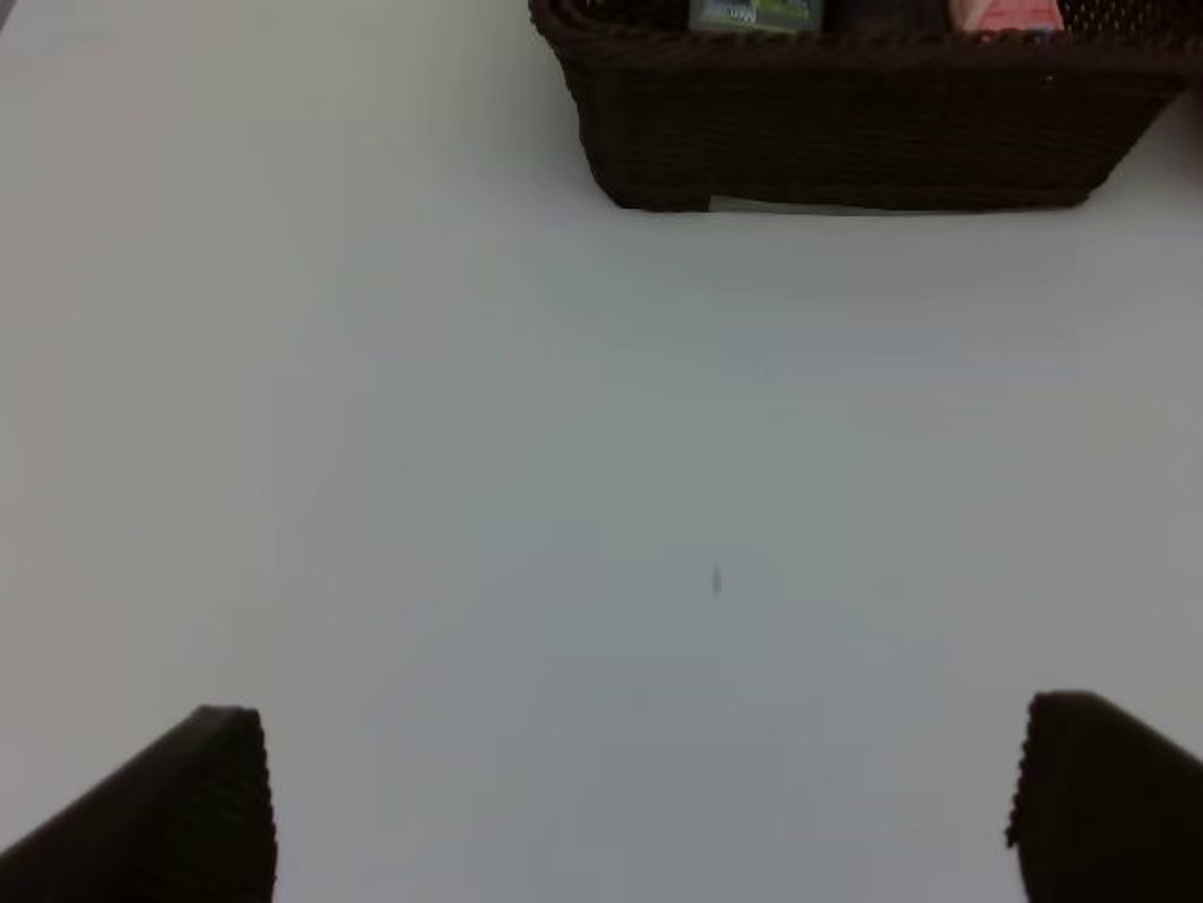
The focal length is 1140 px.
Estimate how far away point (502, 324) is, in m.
0.48
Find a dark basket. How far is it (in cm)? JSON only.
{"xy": [846, 132], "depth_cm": 48.8}
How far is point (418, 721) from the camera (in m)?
0.38
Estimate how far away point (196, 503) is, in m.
0.42
